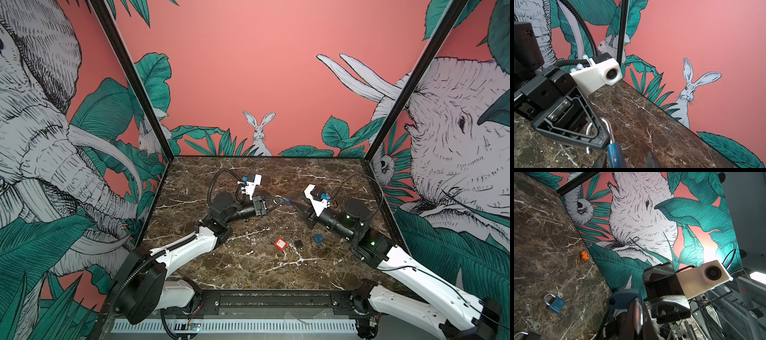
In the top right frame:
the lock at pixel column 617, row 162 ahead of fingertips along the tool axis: 0.3in.
